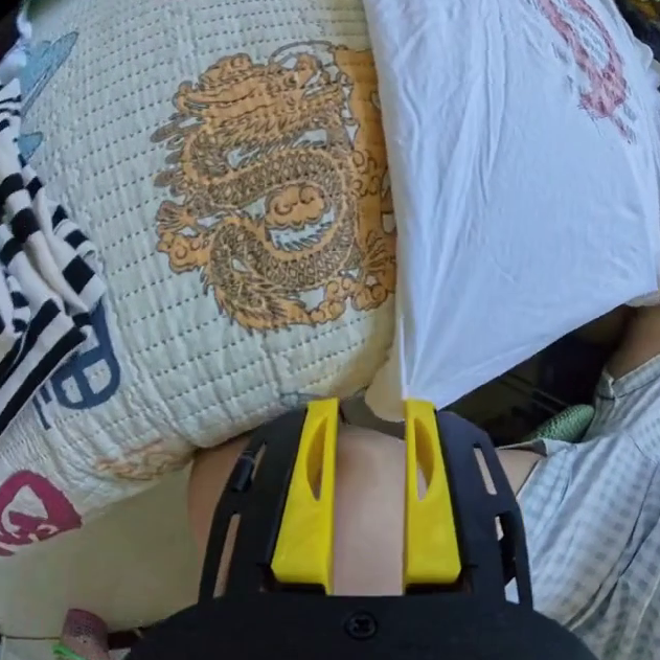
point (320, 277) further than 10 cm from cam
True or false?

true

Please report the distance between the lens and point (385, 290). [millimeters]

169 mm

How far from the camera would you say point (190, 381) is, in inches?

5.6 in

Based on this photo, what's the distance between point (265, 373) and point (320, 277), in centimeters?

5.8 cm

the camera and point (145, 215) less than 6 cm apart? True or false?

false

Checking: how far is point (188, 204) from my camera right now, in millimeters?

131 mm

